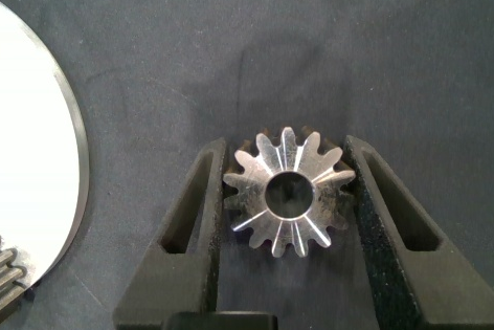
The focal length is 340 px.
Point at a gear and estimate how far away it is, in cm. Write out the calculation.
Location: (282, 216)
Opposite edges: (277, 256), (295, 136)
Size in the image = √((295 − 277)² + (256 − 136)²) = 121 px
True size ≈ 4.0 cm
Distance = focal length × true size ÷ size in the image = 340 × 4.0 ÷ 121 = 11.2 cm
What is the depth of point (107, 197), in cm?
13.6
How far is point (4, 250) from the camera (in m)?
0.13
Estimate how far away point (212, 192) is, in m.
0.09
